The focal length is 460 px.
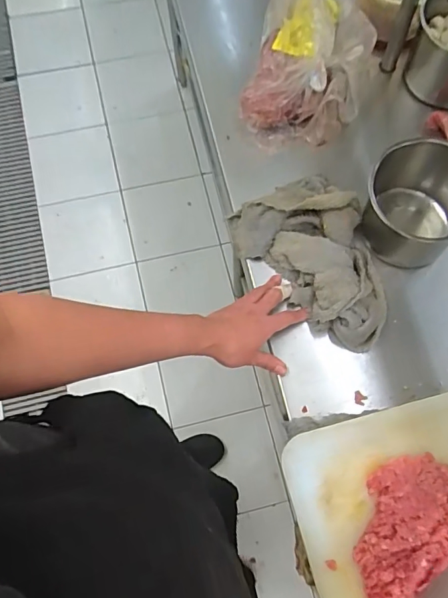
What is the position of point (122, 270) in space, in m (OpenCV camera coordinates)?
(-0.349, -0.092, 1.672)

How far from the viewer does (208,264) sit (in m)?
1.66

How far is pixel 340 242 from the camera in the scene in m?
0.70

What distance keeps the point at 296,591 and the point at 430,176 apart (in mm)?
1126

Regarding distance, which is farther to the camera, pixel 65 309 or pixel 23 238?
pixel 23 238

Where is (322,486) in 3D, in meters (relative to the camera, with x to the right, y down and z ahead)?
(0.125, 0.237, 0.556)

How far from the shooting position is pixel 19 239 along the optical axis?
1.79 m

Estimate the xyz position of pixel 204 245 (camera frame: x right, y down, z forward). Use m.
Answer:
(-0.064, -0.182, 1.691)

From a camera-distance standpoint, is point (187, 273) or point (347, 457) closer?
point (347, 457)

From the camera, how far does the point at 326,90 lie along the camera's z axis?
29.24 inches

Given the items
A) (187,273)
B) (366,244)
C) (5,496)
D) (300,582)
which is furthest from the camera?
(187,273)

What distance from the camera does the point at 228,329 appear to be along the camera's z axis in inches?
23.37

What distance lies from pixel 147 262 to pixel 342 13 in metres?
1.00

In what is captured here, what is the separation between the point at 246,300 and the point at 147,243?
1.10 metres

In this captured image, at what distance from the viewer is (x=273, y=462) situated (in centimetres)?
136.1

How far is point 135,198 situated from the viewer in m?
1.78

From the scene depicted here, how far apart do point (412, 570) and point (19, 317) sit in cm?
49.2

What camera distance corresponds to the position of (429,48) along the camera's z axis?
0.79 m

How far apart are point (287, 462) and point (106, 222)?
134.8cm

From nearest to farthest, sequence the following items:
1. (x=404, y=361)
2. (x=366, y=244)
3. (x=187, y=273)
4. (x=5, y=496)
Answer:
(x=5, y=496), (x=404, y=361), (x=366, y=244), (x=187, y=273)

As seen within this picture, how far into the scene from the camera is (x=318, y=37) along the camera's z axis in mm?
819

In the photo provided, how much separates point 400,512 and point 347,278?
31.1 centimetres

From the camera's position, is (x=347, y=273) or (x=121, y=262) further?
(x=121, y=262)
